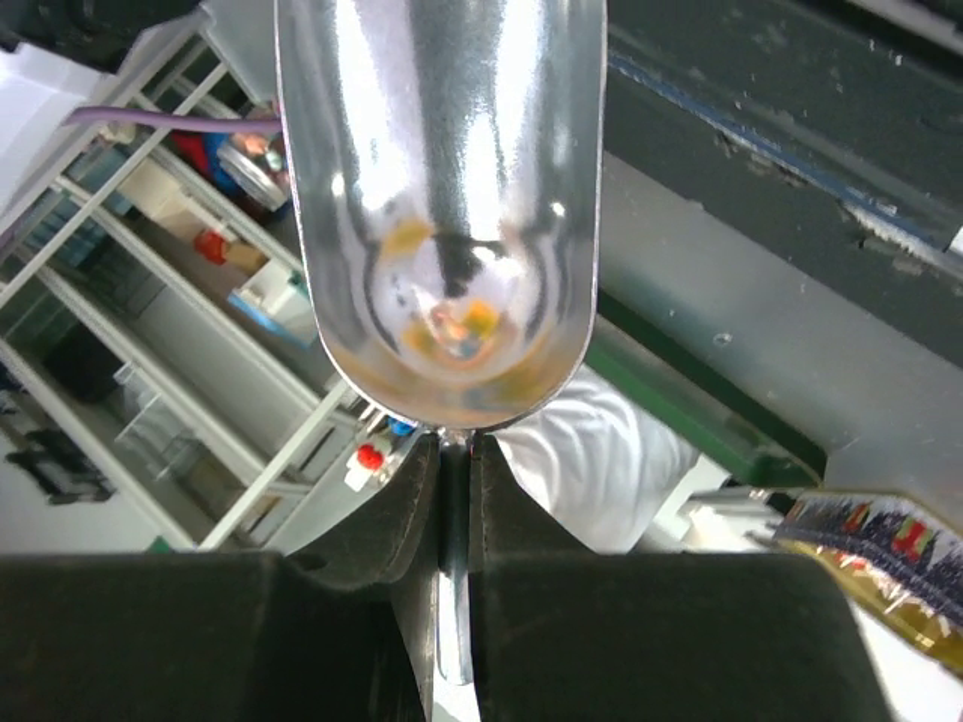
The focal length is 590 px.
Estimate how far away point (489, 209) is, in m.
0.13
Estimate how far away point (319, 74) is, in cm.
12.1
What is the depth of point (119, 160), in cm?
234.3
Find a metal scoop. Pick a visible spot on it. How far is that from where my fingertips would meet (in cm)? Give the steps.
Where the fingertips would meet: pixel (461, 442), depth: about 14.9 cm
Metal scoop: pixel (443, 119), depth: about 12.4 cm
Ahead = object depth - fingertip depth = 12.4 - 14.9 = -2.5 cm
Right of the fingertips: about -0.3 cm
Down from the fingertips: about -7.1 cm
Total distance = sqrt(ahead^2 + right^2 + down^2) = sqrt((-2.5)^2 + (-0.3)^2 + (-7.1)^2) = 7.5 cm
